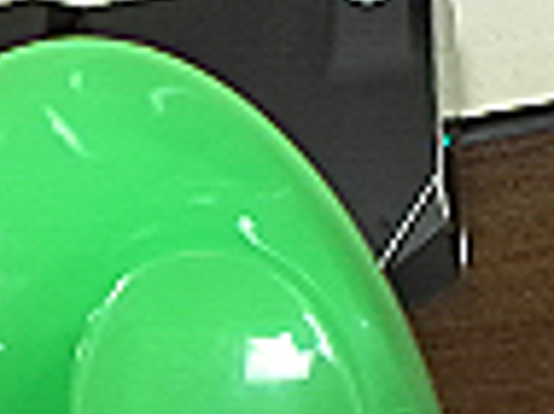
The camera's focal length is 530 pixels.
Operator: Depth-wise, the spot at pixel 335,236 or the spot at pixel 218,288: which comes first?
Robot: the spot at pixel 335,236
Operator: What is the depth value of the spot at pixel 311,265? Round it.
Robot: about 16 cm
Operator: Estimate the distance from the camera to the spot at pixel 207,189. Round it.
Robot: about 18 cm
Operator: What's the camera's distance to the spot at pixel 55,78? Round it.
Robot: about 17 cm
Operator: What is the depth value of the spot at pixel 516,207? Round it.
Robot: about 67 cm
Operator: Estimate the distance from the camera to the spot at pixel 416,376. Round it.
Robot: about 12 cm
